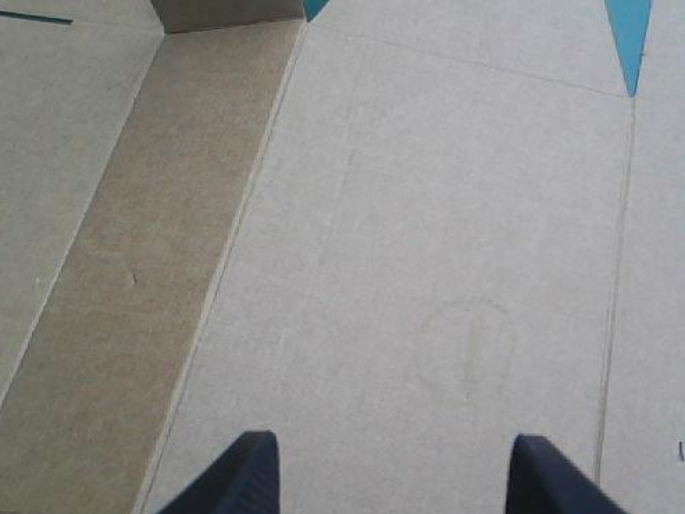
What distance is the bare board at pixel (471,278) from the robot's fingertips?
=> Approximately 9 in
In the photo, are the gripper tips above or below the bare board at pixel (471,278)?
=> Below
